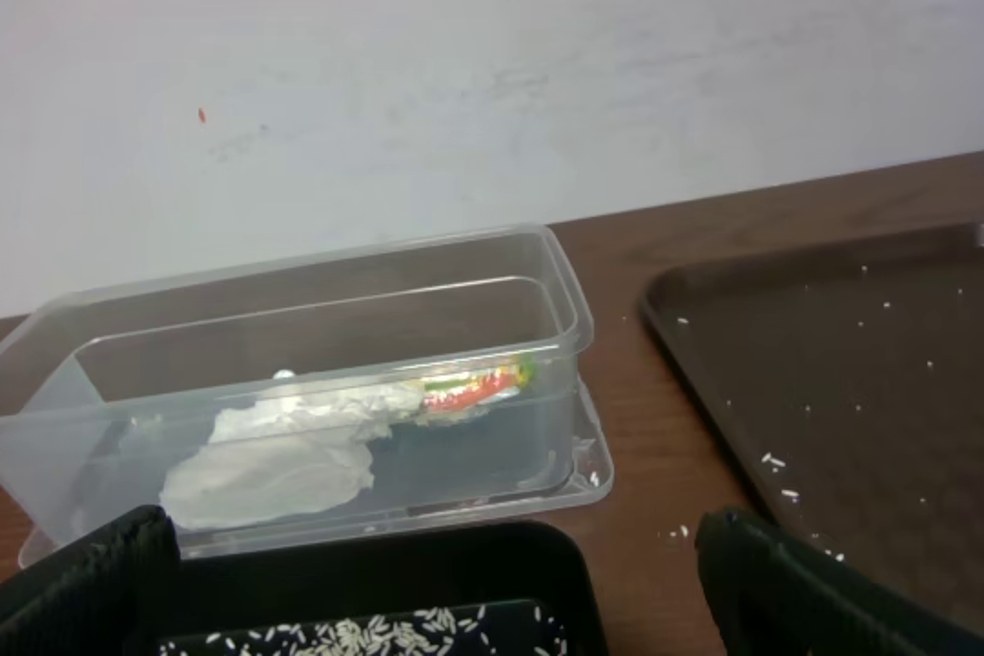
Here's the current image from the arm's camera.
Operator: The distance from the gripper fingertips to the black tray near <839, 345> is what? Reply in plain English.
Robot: I estimate 37.5cm.
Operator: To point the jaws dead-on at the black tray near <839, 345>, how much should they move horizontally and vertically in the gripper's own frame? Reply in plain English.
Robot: Go 25.4cm right and 9.9cm down.
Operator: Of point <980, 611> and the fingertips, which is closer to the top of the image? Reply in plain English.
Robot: The fingertips are closer to the top edge than point <980, 611>.
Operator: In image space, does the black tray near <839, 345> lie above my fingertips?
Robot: Yes.
